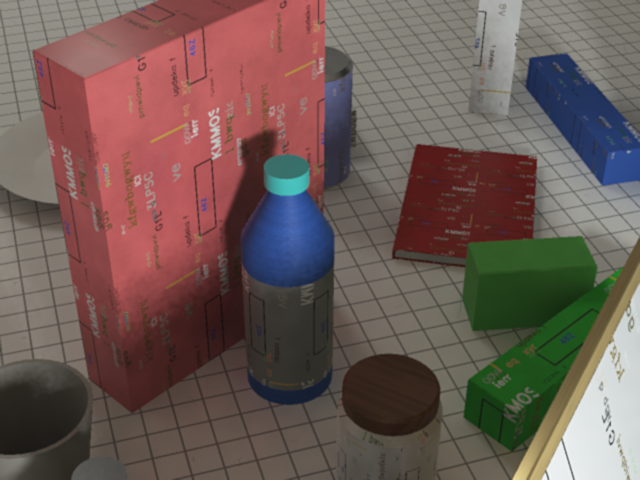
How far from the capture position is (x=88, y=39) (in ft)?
2.185

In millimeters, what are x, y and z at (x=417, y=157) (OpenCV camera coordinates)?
(95, -80, 1052)

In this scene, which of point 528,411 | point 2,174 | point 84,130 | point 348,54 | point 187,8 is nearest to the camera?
point 84,130

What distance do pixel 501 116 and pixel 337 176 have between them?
0.220 metres

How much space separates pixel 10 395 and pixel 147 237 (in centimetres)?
14.1

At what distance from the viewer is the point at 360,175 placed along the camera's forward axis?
1.046 meters

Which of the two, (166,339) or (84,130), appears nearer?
(84,130)

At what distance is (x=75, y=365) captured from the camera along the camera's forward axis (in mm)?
835

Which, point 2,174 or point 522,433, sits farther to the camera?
point 2,174

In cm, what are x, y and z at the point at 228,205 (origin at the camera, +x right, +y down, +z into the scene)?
(-6.5, -2.5, 77.3)

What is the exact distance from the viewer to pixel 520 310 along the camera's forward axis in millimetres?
858

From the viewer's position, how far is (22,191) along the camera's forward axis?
991 mm

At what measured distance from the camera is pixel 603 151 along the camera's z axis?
102.0cm

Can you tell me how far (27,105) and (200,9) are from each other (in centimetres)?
50.5

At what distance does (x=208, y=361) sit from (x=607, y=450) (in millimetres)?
369

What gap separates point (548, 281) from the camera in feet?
2.766

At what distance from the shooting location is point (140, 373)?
781 mm
